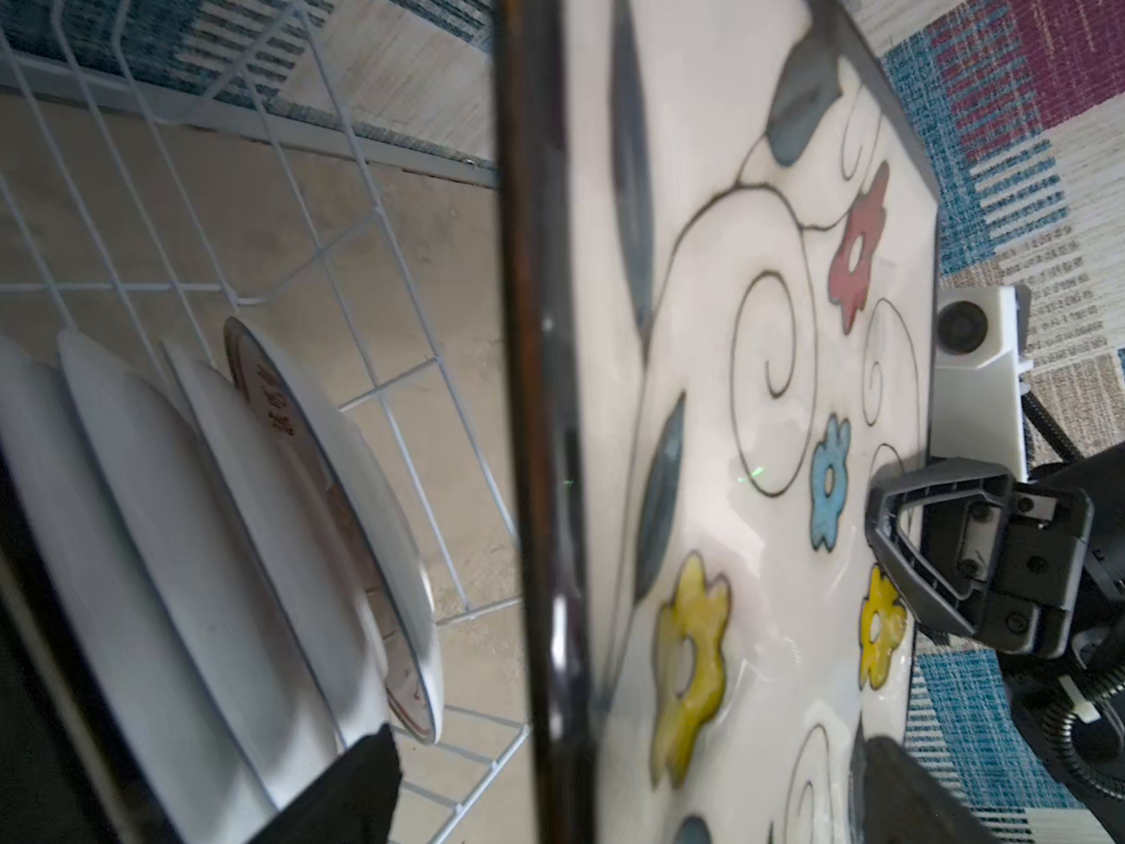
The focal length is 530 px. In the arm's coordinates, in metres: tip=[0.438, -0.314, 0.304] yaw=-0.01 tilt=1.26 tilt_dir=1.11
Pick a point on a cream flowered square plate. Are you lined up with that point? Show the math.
Cream flowered square plate: at (723, 200)
Where the gripper would land if lowered straight down: (622, 770)
Offset right in the picture ≈ -0.039 m, after correcting for the viewing angle (in raw pixels, the point is right of the landing spot)
Offset up in the picture ≈ 0.066 m
Picture right, in the arm's axes = (cos(yaw), sin(yaw)) = (cos(-0.01), sin(-0.01)) = (1.000, -0.010)
Picture up, in the arm's axes = (-sin(yaw), cos(yaw)) = (0.010, 1.000)
Move = offset right × picture right + offset up × picture up = -0.039 × (1.000, -0.010) + 0.066 × (0.010, 1.000) = (-0.038, 0.066) m
New position = tip + move = (0.438, -0.314) + (-0.038, 0.066) = (0.400, -0.248) m
Length of the move = √((-0.038)² + 0.066²) = 0.076 m
Lined up (within 0.02 m)? 0.076 ≥ 0.02, so no
